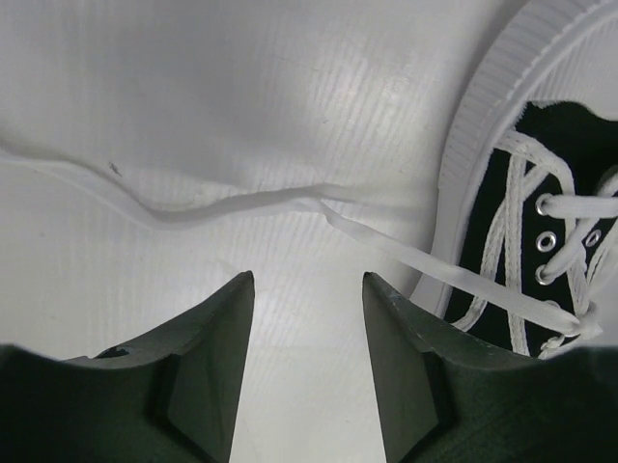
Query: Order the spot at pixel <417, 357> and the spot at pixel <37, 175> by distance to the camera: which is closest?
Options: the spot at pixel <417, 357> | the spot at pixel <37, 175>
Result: the spot at pixel <417, 357>
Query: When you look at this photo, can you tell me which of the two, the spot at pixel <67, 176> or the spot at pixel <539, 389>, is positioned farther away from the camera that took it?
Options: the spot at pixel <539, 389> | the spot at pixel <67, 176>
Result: the spot at pixel <67, 176>
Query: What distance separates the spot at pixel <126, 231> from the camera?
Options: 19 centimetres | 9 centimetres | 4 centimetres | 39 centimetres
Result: 19 centimetres
